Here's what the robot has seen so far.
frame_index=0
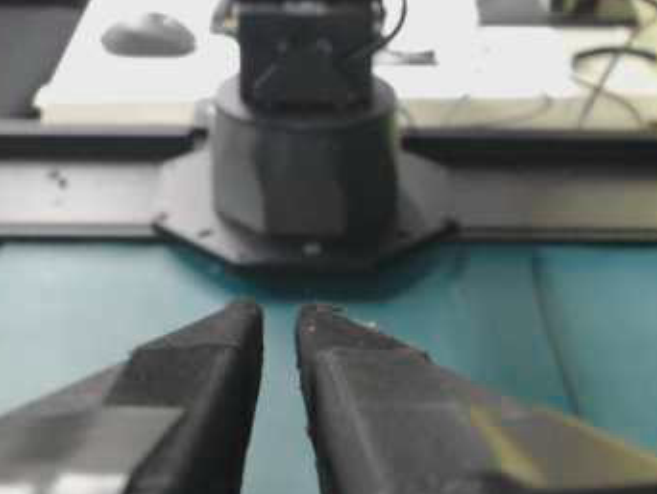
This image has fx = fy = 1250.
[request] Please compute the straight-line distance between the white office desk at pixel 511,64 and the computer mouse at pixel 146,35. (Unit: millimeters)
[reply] 360 mm
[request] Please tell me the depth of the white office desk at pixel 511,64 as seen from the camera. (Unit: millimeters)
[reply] 1180 mm
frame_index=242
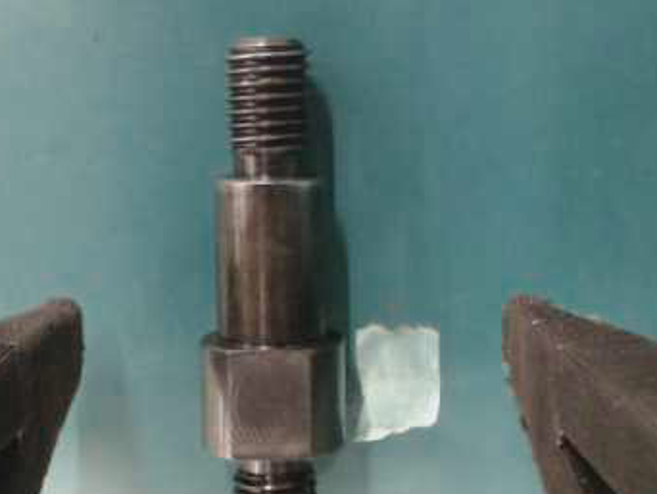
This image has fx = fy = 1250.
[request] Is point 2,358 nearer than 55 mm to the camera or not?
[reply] No
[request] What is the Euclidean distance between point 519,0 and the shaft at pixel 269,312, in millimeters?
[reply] 54 mm
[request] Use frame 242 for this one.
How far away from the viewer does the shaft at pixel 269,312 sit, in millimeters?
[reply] 163 mm
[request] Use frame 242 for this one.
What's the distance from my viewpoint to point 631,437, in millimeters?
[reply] 111 mm
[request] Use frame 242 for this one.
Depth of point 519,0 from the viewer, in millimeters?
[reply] 170 mm
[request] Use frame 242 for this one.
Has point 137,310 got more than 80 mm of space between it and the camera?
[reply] Yes
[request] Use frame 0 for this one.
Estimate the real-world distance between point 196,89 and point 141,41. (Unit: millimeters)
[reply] 121 mm
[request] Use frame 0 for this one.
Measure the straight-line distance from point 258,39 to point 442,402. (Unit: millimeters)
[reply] 618 mm
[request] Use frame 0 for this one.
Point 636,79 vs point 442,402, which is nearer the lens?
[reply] Point 442,402
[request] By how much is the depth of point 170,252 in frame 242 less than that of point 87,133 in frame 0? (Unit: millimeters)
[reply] 752 mm
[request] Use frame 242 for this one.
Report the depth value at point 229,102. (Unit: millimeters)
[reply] 164 mm
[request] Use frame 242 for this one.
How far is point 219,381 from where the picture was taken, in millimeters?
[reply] 163 mm
